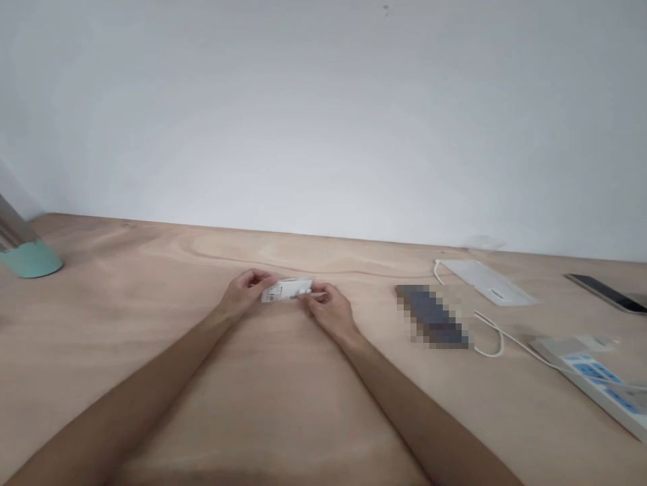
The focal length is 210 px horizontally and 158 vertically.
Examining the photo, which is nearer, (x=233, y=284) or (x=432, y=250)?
(x=233, y=284)

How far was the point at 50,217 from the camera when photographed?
1.472ft

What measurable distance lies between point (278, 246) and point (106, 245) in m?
0.414

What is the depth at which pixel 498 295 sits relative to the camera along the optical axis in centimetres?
64.7

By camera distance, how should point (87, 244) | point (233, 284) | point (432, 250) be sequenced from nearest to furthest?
point (233, 284) < point (87, 244) < point (432, 250)

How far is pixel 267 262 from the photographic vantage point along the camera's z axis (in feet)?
1.675

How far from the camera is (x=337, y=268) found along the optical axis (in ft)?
1.876

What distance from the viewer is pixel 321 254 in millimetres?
606

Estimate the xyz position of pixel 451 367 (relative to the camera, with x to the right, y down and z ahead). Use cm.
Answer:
(20.4, 27.0, 39.9)

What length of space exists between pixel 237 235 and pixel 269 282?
0.285 m

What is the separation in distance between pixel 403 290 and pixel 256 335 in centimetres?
37.4

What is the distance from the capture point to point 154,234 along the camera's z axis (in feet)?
1.570

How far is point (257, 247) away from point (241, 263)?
8.3 centimetres

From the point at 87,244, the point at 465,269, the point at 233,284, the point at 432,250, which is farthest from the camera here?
the point at 432,250

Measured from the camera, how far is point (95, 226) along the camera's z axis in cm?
45.2

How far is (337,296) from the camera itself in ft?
1.273

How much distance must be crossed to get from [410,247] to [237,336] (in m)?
0.659

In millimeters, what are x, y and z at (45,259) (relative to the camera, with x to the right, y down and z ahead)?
(-525, 41, 304)

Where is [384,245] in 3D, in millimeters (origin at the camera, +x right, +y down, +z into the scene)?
(193, 10, 765)

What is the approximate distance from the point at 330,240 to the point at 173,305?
1.634ft

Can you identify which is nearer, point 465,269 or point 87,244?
point 87,244

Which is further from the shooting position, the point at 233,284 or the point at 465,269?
the point at 465,269

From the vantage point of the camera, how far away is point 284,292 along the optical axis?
0.393 m
